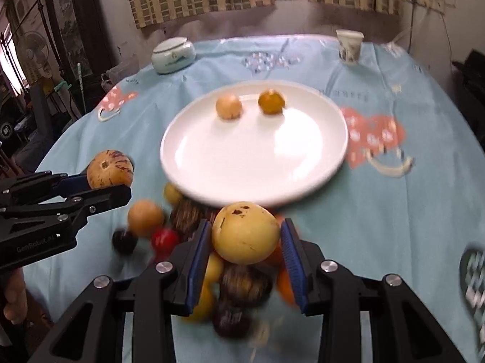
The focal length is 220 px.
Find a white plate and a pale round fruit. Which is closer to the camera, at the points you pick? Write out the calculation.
White plate: pixel (259, 159), depth: about 28.7 cm
Pale round fruit: pixel (245, 232), depth: about 11.6 cm
Compare the depths: 11.6 < 28.7
Answer: pale round fruit
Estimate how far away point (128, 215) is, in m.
0.23
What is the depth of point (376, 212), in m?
0.21
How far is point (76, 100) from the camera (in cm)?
138.8
